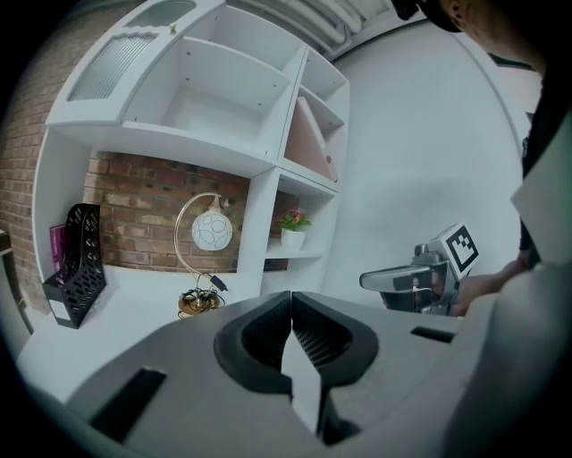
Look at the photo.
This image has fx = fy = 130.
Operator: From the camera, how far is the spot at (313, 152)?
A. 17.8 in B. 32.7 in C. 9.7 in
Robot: A
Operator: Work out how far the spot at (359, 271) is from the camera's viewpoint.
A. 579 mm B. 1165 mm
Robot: A
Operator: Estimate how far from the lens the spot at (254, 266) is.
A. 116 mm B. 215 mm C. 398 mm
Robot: C
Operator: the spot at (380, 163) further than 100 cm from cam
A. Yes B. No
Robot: B
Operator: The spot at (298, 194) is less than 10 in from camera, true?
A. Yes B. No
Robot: B
